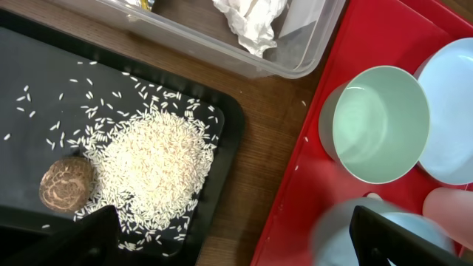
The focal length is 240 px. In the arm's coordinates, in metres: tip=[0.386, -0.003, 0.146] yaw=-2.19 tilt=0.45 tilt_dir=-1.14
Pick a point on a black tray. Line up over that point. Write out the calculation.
Black tray: at (25, 214)
Spot straight below the gripper: (201, 156)
Gap right in the picture: about -0.157 m
Gap up in the picture: about -0.049 m
Picture right, in the arm's axes = (cos(yaw), sin(yaw)) = (cos(-2.19), sin(-2.19)) = (-0.580, -0.814)
Picture up, in the arm's axes = (-sin(yaw), cos(yaw)) = (0.814, -0.580)
Move = gap right * picture right + gap up * picture up = -0.157 * (-0.580, -0.814) + (-0.049) * (0.814, -0.580) = (0.051, 0.156) m
New position = tip + move = (0.386, -0.003) + (0.051, 0.156) = (0.437, 0.153) m
Distance to move = sqrt(0.051^2 + 0.156^2) = 0.164 m
Lined up already (within 0.02 m)? 0.164 >= 0.02, so no
